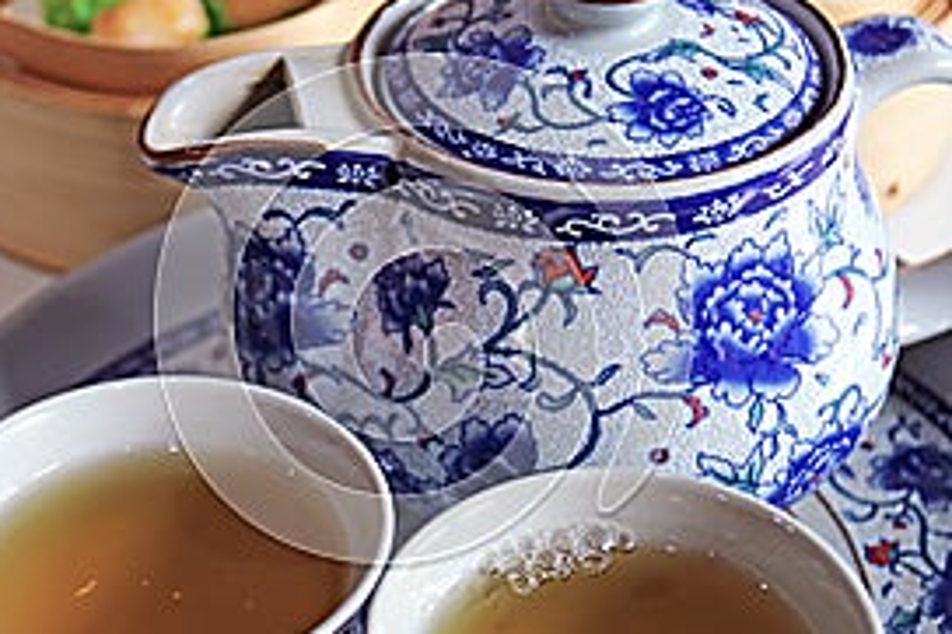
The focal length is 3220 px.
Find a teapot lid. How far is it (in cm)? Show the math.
Position in the image: (603, 61)
Edges: (362, 61), (838, 61)
Size in the image = 838 - 362 = 476 px
Real size ≈ 8.0 cm
Depth = focal length * real size / size in the image = 3220 * 8.0 / 476 = 54.1 cm
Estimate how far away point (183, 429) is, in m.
0.56
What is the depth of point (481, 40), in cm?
55.0
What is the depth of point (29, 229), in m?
0.69
